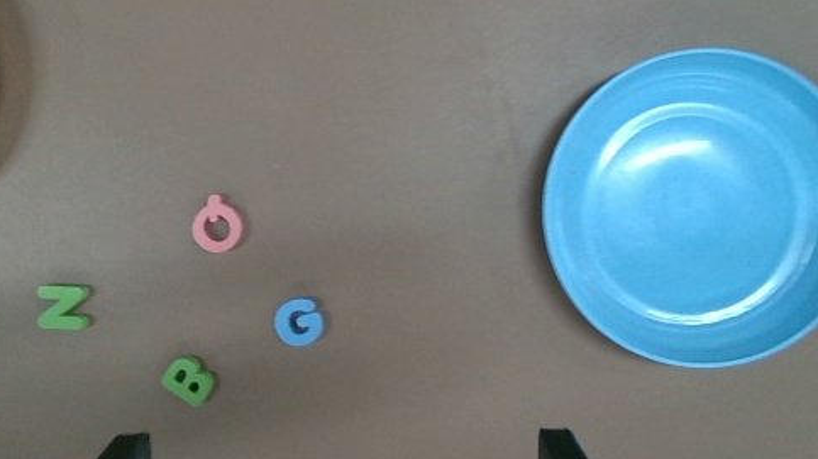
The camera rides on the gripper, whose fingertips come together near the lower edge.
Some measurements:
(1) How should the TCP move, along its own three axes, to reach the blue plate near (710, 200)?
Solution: 22.1 centimeters to the right, then 3.2 centimeters up, then 26.0 centimeters forward
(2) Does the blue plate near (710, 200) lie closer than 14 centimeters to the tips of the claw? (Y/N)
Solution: N
